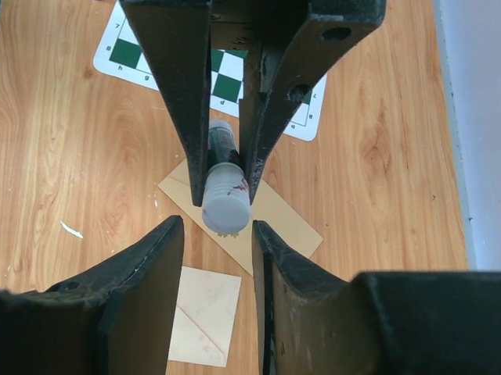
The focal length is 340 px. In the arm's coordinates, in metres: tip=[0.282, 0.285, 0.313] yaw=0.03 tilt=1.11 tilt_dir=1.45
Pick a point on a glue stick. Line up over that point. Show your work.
Glue stick: pixel (227, 210)
Spot straight below the gripper: (216, 226)
Gap right in the picture ≈ -0.001 m
Gap up in the picture ≈ 0.004 m
Picture right, in the arm's axes = (cos(yaw), sin(yaw)) = (cos(0.03), sin(0.03)) = (1.000, 0.030)
Picture up, in the arm's axes = (-sin(yaw), cos(yaw)) = (-0.030, 1.000)
Move = gap right × picture right + gap up × picture up = -0.001 × (1.000, 0.030) + 0.004 × (-0.030, 1.000) = (-0.001, 0.004) m
Goal = tip + move = (0.282, 0.285) + (-0.001, 0.004) = (0.281, 0.289) m
Length of the move = √((-0.001)² + 0.004²) = 0.004 m
Lined up already (within 0.02 m)? 0.004 < 0.02, so yes
